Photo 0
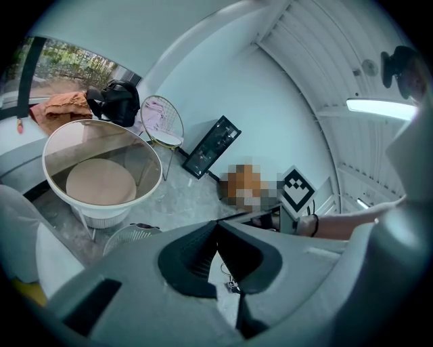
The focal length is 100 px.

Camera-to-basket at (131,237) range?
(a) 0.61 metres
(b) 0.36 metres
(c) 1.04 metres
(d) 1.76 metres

b

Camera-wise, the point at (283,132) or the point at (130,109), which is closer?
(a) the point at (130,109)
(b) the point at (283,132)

a

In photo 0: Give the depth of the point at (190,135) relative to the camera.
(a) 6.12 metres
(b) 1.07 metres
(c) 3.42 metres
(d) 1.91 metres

d

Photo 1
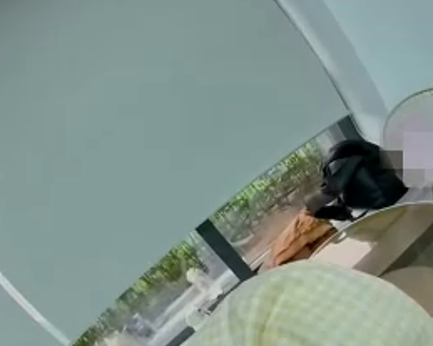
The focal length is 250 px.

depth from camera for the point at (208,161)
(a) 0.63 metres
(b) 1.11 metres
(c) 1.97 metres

b

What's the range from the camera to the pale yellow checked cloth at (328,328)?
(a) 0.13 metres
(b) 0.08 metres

b

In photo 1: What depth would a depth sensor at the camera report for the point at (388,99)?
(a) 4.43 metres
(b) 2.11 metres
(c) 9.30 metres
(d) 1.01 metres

d

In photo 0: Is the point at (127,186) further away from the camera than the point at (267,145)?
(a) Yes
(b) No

b

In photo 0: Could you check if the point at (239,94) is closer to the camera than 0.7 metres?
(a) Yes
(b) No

b

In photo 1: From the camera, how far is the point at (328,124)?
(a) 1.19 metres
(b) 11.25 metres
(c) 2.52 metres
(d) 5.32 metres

a

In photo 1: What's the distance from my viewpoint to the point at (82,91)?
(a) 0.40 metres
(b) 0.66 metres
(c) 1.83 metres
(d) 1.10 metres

d

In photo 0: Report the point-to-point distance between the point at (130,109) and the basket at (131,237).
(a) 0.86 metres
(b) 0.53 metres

a

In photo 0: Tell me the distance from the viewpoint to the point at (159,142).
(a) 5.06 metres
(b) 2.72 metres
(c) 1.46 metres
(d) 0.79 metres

d

